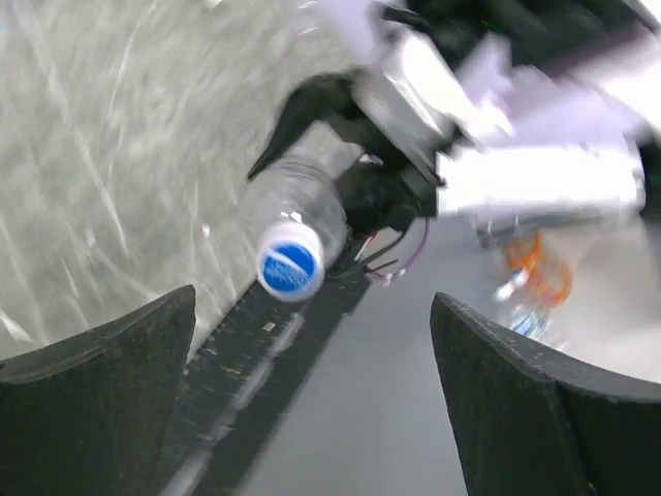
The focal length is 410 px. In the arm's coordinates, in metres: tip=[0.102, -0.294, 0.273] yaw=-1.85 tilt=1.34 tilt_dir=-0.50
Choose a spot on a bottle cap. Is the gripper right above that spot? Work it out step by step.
Bottle cap: pixel (290, 252)
Where the gripper would land: (110, 355)
Gap right in the image ≈ 0.006 m
Gap up in the image ≈ 0.026 m
Image right, in the arm's axes = (cos(yaw), sin(yaw)) = (cos(-1.85), sin(-1.85)) = (-0.276, -0.961)
Image up, in the arm's axes = (-sin(yaw), cos(yaw)) = (0.961, -0.276)
Move = gap right × image right + gap up × image up = 0.006 × (-0.276, -0.961) + 0.026 × (0.961, -0.276) = (0.023, -0.013) m
Target = tip + move = (0.102, -0.294) + (0.023, -0.013) = (0.125, -0.307) m
Length of the move = √(0.023² + (-0.013)²) = 0.026 m
Lined up (within 0.02 m)? 0.026 ≥ 0.02, so no
